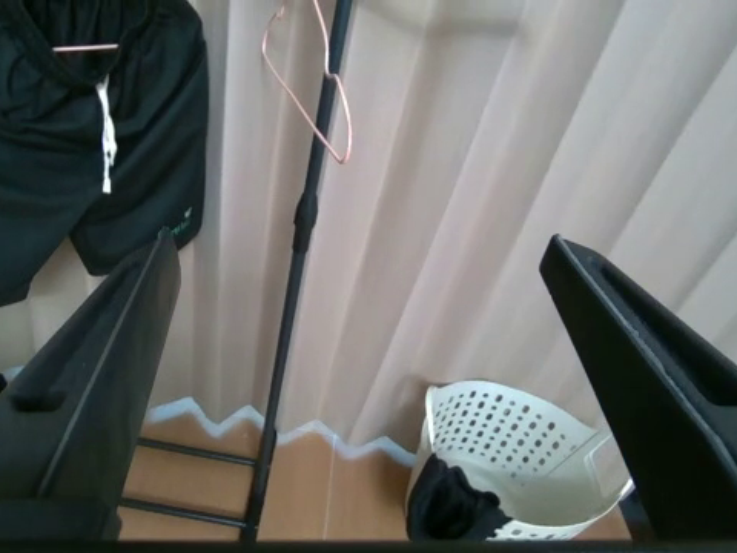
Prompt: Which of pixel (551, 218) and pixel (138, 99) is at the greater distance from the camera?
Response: Farther: pixel (551, 218)

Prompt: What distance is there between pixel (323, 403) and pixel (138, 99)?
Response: Around 93.9 cm, point to point.

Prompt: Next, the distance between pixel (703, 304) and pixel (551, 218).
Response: About 39.5 cm, straight-line.

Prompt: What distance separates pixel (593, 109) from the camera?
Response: Somewhere near 83.3 cm.

